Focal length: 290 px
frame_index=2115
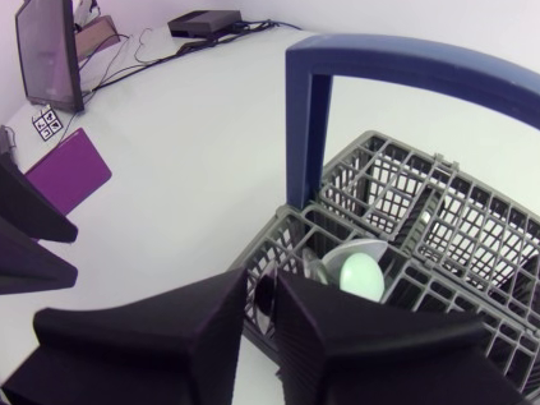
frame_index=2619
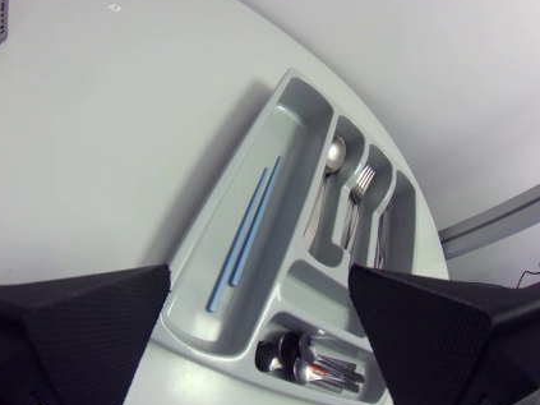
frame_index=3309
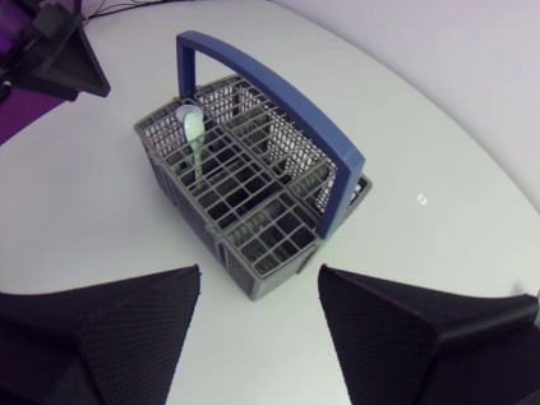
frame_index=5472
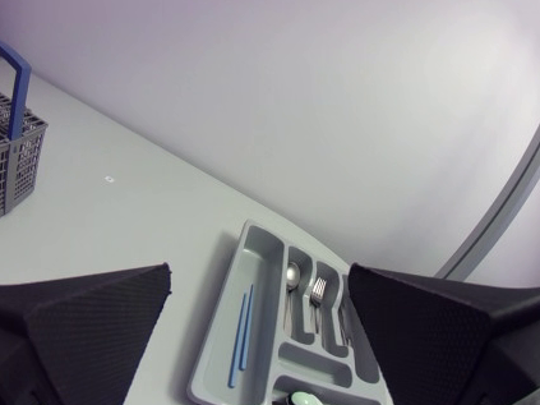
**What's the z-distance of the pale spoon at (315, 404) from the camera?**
~294 millimeters

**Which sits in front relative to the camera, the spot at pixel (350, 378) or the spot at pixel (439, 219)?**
The spot at pixel (350, 378)

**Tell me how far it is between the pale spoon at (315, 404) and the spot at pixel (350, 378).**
~79 millimeters

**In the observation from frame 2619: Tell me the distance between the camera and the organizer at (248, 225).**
~297 millimeters

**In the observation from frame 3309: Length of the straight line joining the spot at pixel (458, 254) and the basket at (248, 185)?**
~349 millimeters

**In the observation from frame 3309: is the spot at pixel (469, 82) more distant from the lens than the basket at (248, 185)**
Yes

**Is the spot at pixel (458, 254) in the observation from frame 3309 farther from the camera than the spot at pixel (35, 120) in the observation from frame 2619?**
Yes

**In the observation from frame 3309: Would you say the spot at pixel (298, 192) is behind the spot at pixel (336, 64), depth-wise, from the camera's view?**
No

